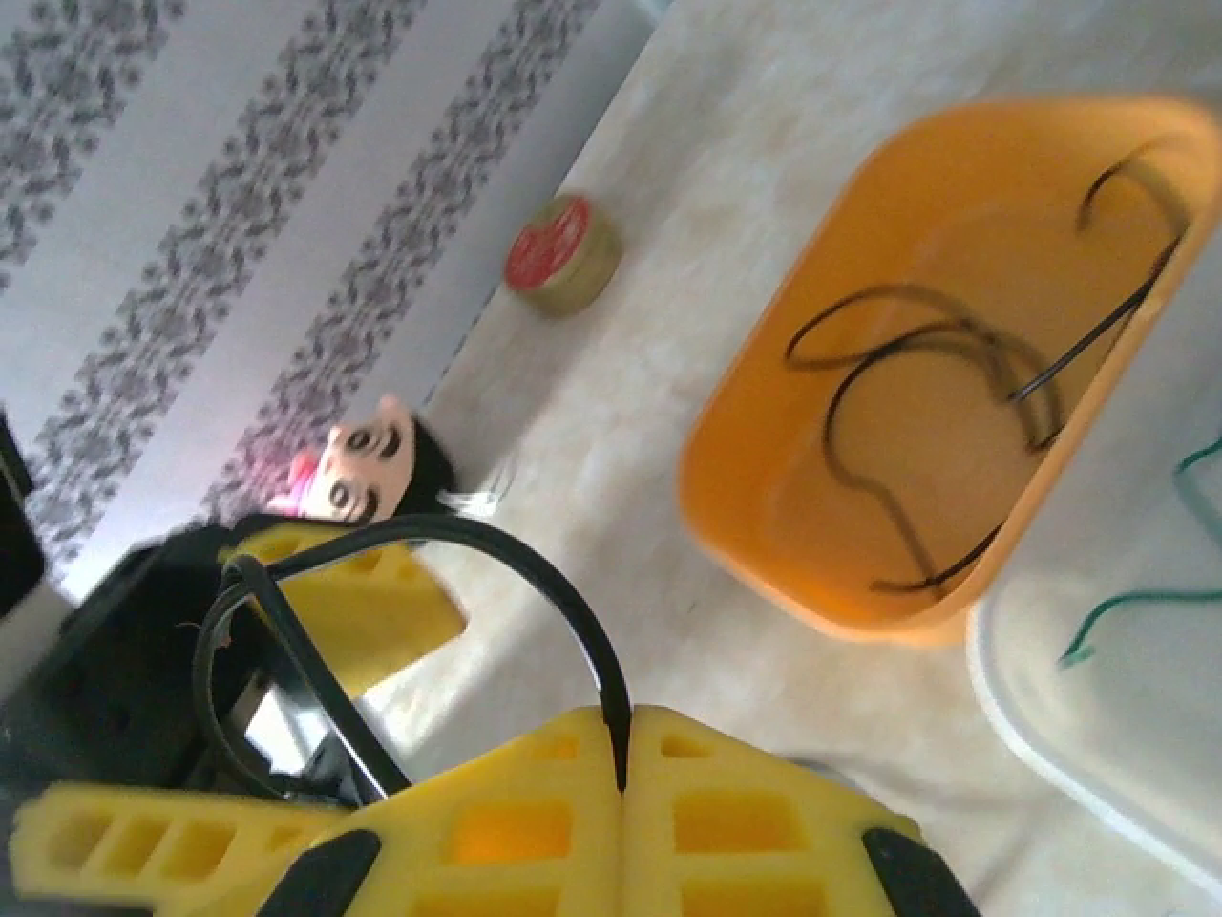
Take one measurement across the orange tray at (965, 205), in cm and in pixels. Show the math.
Physical span ≈ 24.4 cm
Edge pixels: (783, 605), (1094, 98)
Span in the image = √((1094 − 783)² + (605 − 98)²) = 595 px
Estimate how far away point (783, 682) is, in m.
0.36
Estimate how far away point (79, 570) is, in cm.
62.1
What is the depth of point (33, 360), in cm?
56.0
